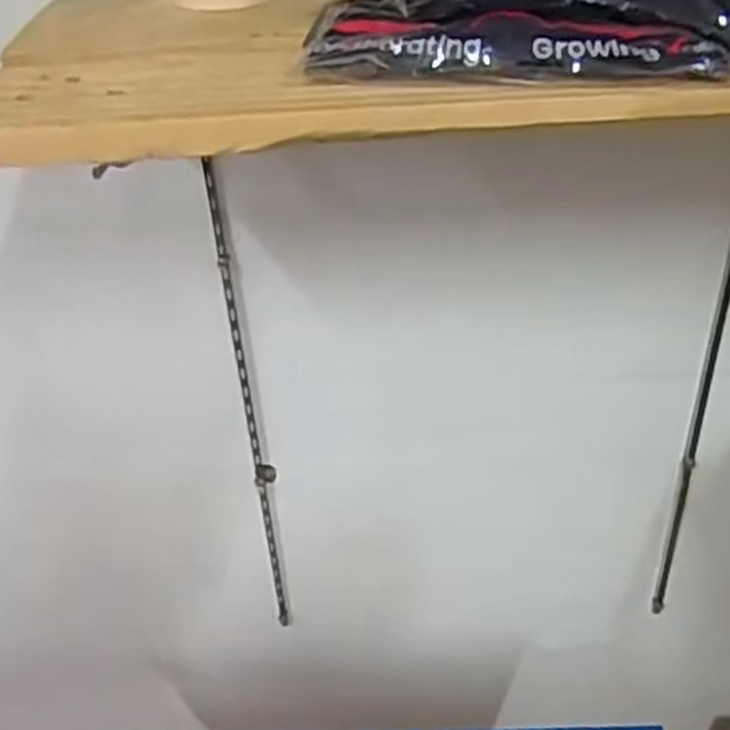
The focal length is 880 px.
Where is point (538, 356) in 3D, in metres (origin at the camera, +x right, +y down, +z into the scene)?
(0.200, -0.010, 1.026)

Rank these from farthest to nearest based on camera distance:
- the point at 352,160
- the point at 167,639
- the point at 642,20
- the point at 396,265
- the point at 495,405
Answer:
the point at 167,639 > the point at 495,405 > the point at 396,265 > the point at 352,160 > the point at 642,20

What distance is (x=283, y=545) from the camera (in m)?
1.158

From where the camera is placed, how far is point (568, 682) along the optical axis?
4.242 feet

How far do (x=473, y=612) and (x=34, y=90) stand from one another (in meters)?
0.940

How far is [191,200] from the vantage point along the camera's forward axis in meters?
0.832

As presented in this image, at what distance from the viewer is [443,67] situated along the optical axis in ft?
1.564

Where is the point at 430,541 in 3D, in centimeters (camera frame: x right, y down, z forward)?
(8.8, 23.8, 119.3)

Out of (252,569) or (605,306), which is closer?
(605,306)

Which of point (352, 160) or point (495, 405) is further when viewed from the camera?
point (495, 405)

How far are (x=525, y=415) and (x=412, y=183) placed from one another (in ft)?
1.143

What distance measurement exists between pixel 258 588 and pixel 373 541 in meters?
0.167

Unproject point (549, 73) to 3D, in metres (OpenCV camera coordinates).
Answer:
(0.097, -0.153, 0.471)

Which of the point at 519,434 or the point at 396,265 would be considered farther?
the point at 519,434

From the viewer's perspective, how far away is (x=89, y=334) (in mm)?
969

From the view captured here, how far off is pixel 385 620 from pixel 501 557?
193 millimetres

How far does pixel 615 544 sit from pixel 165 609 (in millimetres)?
615

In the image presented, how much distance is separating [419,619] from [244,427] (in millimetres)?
434

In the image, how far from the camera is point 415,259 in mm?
946

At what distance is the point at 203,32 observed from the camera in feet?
1.973

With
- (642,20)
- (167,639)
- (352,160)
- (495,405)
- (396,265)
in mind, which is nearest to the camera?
(642,20)

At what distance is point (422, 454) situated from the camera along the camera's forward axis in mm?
1118

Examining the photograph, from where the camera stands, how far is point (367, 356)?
3.347 ft
